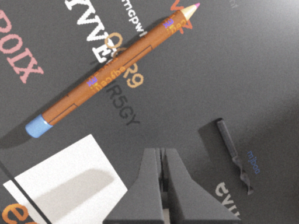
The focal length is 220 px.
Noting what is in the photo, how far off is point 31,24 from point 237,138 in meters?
0.146

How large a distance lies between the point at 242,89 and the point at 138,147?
8.0cm

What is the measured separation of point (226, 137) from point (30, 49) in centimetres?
12.8

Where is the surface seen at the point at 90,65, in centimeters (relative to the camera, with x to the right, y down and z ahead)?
(-3.4, -2.7, 12.4)

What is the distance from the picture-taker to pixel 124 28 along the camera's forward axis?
0.124m

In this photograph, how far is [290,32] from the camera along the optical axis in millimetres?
145

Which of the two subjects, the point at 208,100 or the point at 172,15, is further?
the point at 208,100

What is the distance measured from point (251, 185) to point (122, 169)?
0.099 meters

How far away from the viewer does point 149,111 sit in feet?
0.448

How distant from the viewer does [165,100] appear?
13.7cm

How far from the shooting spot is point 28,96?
12.1cm

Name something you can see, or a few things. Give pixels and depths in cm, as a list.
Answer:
- pen [109,72]: 11.8 cm

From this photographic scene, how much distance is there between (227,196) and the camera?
16.1 cm

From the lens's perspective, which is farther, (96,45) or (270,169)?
(270,169)

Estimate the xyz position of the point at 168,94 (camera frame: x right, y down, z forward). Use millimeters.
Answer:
(12, -11, 137)

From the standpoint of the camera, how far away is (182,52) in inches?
5.25

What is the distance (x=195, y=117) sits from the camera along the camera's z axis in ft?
0.471
